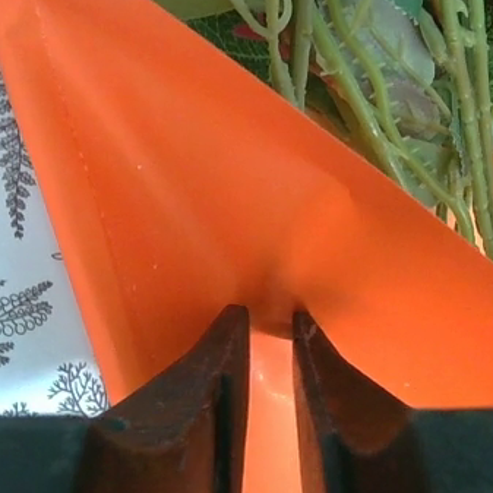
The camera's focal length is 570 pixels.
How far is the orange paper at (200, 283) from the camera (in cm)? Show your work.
Actual span ≈ 8.5 cm
Opposite edges: (110, 396), (322, 131)
Apparent span = √((322 − 110)² + (396 − 131)²) = 339 px
Distance = focal length × actual span ÷ apparent span = 570 × 8.5 ÷ 339 = 14.3 cm
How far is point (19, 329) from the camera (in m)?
0.131
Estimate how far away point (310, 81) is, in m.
0.157
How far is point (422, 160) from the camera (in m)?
0.176
